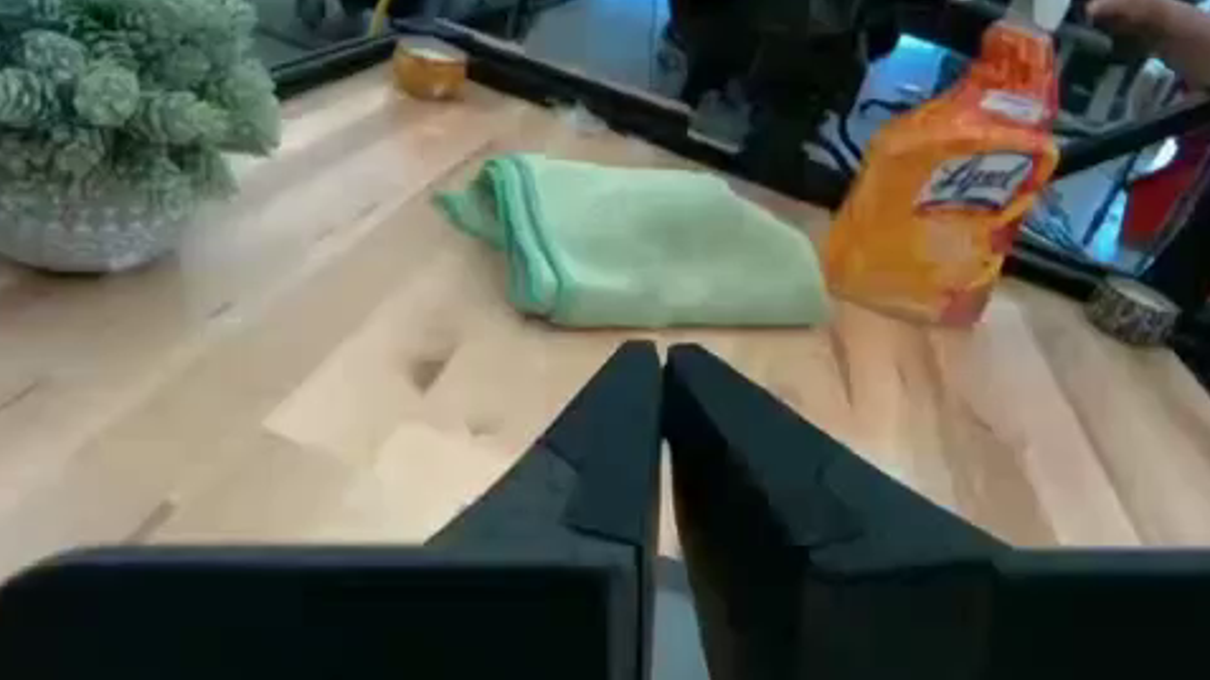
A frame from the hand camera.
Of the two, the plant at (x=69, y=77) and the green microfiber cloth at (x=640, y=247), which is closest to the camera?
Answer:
Looks like the plant.
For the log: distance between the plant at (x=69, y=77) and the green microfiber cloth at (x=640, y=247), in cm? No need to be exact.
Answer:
Around 29 centimetres.
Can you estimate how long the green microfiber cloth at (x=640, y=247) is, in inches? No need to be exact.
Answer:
Roughly 9 inches at its longest.
